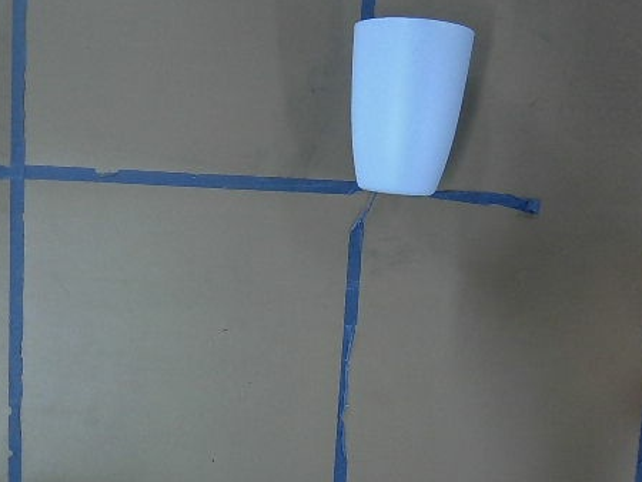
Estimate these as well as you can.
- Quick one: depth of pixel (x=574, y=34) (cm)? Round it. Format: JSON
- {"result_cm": 49}
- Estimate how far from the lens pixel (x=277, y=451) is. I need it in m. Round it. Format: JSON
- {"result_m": 0.49}
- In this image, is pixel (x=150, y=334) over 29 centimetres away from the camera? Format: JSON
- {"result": true}
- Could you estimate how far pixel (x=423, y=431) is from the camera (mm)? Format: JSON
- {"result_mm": 498}
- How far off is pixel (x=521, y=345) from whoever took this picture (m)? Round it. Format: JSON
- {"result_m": 0.50}
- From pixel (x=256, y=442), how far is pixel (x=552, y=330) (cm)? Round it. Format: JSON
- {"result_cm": 24}
